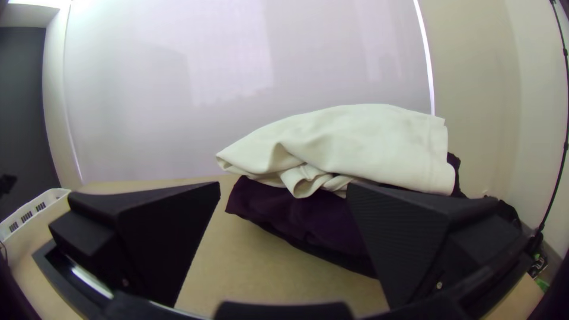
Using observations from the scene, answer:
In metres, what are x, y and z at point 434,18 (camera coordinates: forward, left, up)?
(0.554, -0.606, 0.479)

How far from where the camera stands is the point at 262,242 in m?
0.272

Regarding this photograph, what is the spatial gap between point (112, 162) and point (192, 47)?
0.691 meters

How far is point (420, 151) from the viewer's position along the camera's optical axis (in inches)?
6.09

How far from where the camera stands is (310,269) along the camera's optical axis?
209 mm

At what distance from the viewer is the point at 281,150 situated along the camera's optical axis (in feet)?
0.740

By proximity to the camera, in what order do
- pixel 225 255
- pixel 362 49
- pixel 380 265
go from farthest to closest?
pixel 362 49, pixel 225 255, pixel 380 265

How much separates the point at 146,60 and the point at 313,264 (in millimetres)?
826

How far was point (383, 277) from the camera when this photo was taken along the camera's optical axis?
62mm

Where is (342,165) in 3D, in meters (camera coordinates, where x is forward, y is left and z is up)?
(0.184, -0.053, -0.027)

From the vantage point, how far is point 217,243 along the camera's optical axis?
0.276 m

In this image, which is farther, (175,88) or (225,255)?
(175,88)

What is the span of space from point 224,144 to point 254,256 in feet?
1.612

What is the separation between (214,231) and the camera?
0.307 metres

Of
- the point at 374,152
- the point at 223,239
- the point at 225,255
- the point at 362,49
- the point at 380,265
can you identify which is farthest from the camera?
the point at 362,49

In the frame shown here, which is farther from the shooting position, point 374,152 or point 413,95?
point 413,95

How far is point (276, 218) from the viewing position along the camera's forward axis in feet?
0.760

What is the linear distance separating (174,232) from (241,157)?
21.2 centimetres

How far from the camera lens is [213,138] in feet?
2.230

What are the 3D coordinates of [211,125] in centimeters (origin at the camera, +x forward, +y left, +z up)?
(66.9, 25.1, 3.4)

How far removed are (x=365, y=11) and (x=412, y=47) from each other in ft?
0.717

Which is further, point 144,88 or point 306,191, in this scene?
point 144,88

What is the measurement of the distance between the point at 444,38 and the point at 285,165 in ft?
2.819
